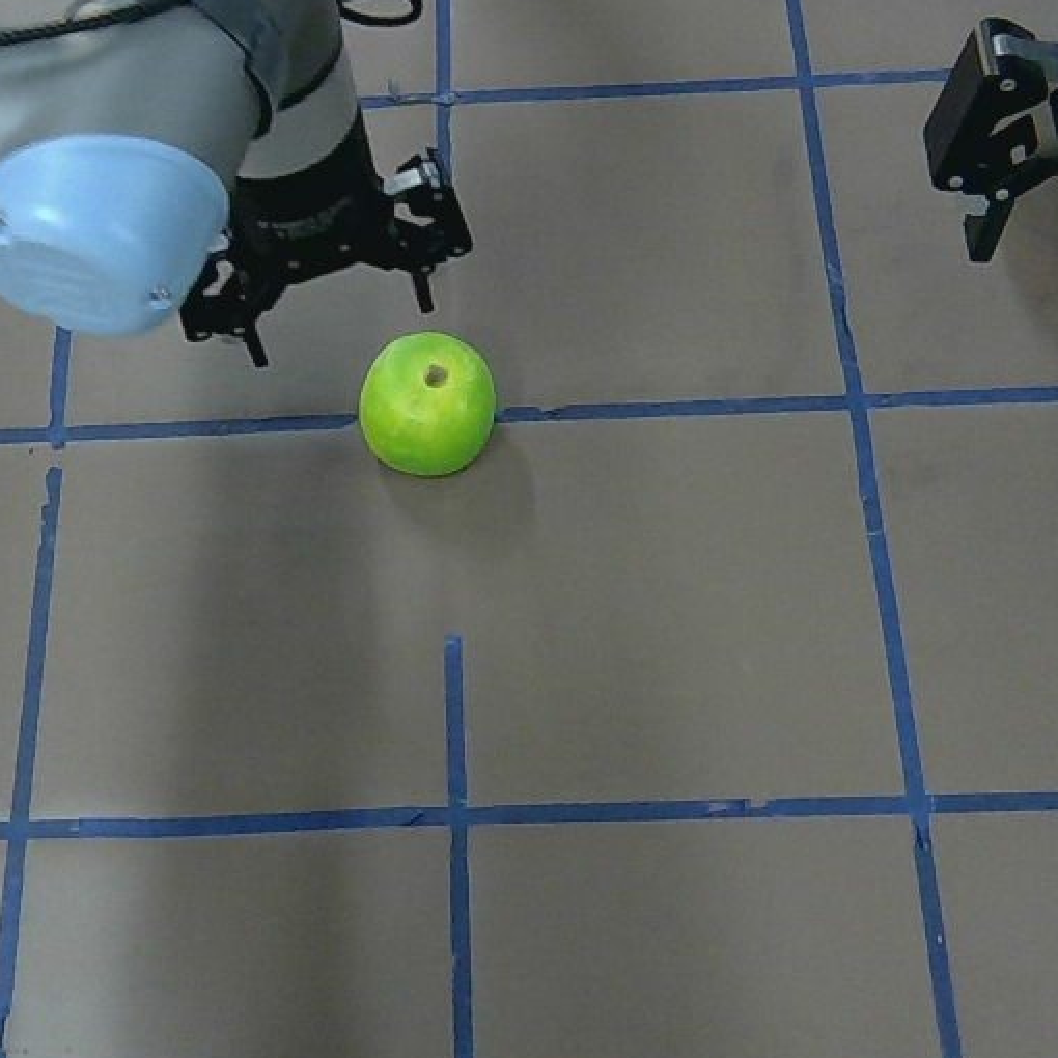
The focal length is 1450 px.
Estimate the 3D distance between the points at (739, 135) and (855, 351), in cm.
17.0
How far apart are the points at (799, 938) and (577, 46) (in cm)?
58.8
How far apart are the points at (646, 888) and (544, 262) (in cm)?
38.7
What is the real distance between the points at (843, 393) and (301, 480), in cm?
33.0
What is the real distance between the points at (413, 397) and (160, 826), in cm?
27.5
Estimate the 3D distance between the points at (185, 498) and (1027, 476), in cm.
49.6
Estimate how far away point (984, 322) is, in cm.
89.3
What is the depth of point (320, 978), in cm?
75.4
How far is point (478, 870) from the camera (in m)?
0.773
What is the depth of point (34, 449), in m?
0.894
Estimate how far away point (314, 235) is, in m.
0.647
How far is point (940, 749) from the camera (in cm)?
78.5
